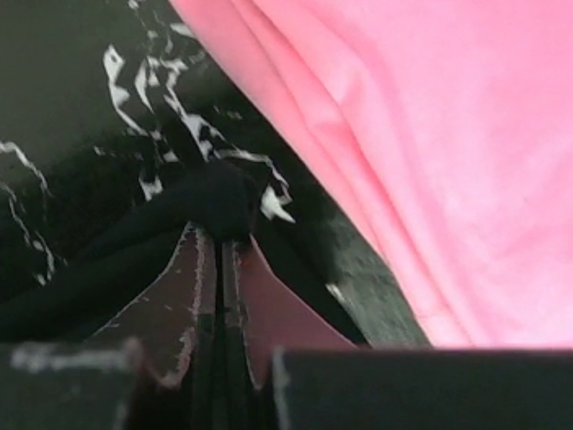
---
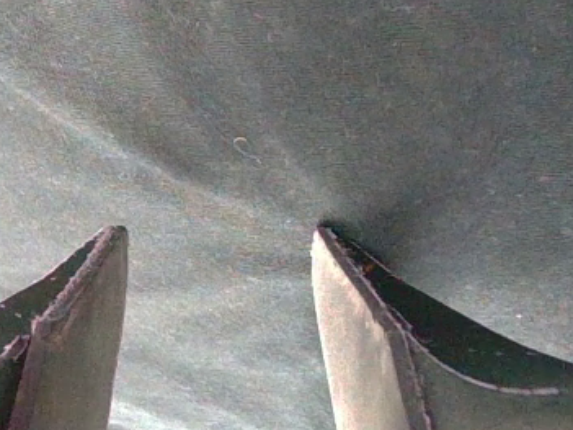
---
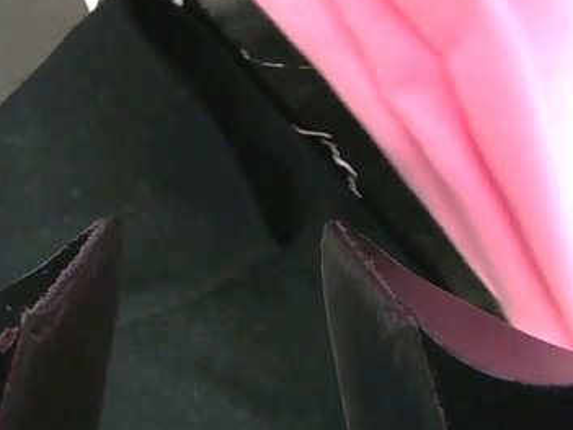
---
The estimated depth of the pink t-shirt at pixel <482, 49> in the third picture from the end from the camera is 22.7 cm.
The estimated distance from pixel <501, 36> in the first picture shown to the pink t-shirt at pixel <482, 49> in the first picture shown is 0.8 cm.
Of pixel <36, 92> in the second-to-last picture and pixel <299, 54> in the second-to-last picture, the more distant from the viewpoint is pixel <36, 92> in the second-to-last picture.
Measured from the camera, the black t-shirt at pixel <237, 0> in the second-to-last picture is 11.0 cm away.
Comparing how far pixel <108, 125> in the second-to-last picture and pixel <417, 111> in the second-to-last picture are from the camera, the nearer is pixel <417, 111> in the second-to-last picture.
